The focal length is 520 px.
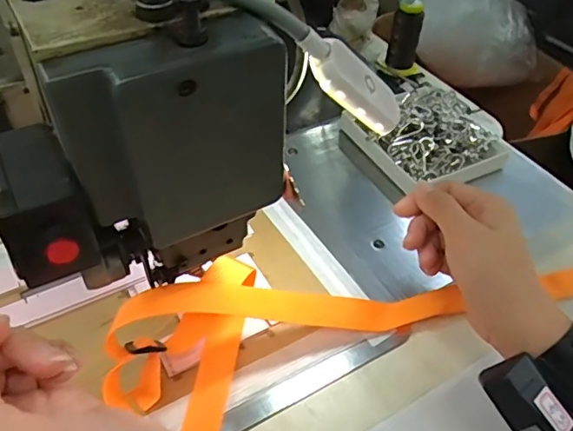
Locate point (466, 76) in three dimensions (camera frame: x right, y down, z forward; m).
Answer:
(0.479, -0.371, 1.387)

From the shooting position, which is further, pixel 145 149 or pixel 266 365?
pixel 266 365

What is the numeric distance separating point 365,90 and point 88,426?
0.702ft

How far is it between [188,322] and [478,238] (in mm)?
210

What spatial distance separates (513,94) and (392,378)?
3.892 feet

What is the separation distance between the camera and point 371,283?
430 mm

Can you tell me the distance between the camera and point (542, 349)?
12.72 inches

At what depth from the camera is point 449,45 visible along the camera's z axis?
131.0cm

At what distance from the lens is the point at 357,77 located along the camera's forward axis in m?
0.291

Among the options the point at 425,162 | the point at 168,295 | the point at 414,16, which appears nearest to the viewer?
the point at 168,295

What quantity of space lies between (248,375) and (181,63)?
23.1cm

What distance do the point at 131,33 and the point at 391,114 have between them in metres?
0.157

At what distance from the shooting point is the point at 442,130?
0.519 meters

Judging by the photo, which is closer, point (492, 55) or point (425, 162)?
point (425, 162)

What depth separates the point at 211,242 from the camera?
324 mm

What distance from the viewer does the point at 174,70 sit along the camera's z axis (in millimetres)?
219

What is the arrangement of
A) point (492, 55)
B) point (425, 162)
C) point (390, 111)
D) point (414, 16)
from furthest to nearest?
point (492, 55) → point (414, 16) → point (425, 162) → point (390, 111)

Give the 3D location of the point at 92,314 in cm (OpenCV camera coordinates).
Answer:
(-15.0, 7.6, 40.4)

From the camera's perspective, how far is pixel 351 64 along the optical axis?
289 mm

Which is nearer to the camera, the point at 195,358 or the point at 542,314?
the point at 542,314

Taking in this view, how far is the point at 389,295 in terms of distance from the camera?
423mm

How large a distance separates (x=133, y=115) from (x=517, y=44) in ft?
4.043

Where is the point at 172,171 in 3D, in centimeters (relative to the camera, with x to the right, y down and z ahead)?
(-5.6, -2.2, 25.6)
